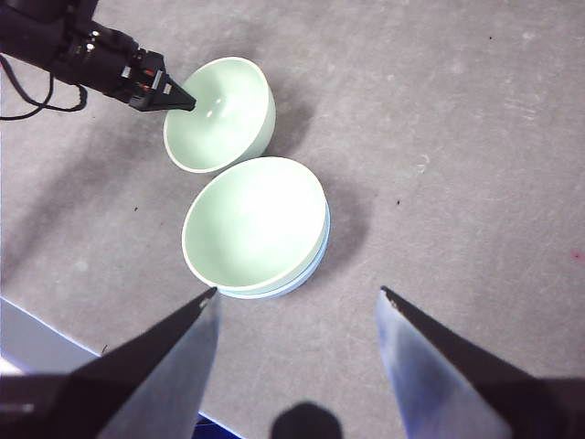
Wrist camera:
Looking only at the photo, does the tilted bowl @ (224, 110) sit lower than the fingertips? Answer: No.
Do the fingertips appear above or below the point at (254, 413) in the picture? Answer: The fingertips appear above the point at (254, 413) in the picture.
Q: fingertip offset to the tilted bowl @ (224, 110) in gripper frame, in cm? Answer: 9.2cm left, 1.3cm up and 41.4cm forward in the hand's frame.
